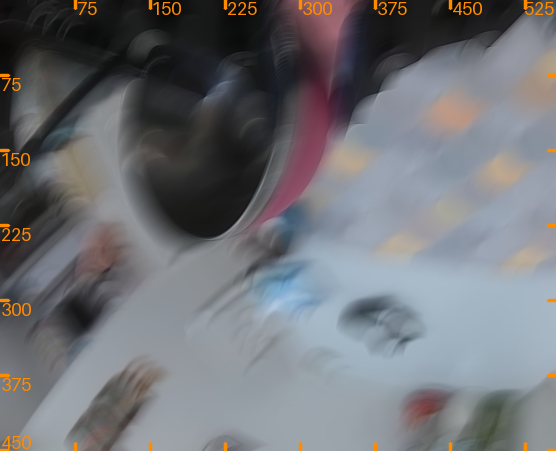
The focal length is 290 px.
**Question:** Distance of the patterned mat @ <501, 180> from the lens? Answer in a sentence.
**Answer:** The patterned mat @ <501, 180> appears at a camera distance of 0.257 m.

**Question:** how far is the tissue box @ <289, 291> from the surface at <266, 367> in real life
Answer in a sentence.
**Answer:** The tissue box @ <289, 291> lies at a distance from the surface at <266, 367> of about 0.655 m.

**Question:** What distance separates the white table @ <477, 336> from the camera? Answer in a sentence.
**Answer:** The white table @ <477, 336> has a depth from the camera of 0.453 m.

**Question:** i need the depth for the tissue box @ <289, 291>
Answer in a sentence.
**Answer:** The photo places the tissue box @ <289, 291> at a depth of 0.546 m.

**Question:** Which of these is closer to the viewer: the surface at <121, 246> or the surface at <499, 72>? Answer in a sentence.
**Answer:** In the depth comparison of the surface at <121, 246> and the surface at <499, 72>, the closer one is the surface at <499, 72>.

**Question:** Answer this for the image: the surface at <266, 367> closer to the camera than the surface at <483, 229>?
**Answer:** No.

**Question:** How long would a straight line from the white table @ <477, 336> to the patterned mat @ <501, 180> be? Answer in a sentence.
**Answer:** The distance separating the white table @ <477, 336> and the patterned mat @ <501, 180> is roughly 0.370 m.

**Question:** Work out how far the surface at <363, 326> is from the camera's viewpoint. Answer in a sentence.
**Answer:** The surface at <363, 326> appears at a camera distance of 0.588 m.

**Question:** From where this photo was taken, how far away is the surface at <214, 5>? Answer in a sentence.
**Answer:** The camera is separated from the surface at <214, 5> by 0.051 m.

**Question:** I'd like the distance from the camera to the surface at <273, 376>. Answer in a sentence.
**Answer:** The distance from the camera to the surface at <273, 376> is 0.997 m.

